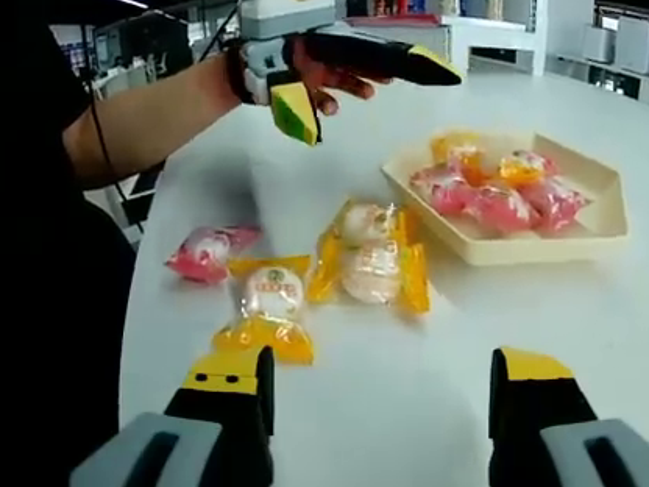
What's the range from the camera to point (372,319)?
Looking through the camera, point (372,319) is about 0.177 metres away.
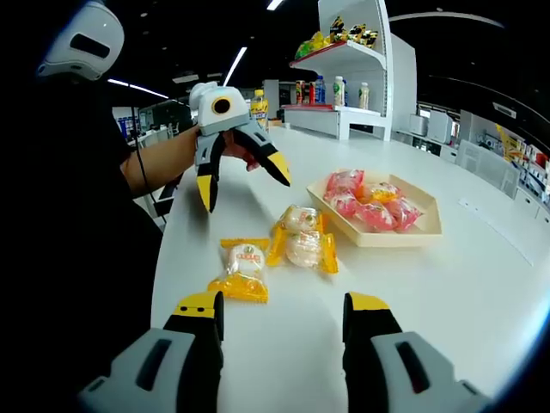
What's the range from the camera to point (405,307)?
Looking through the camera, point (405,307) is about 0.116 metres away.
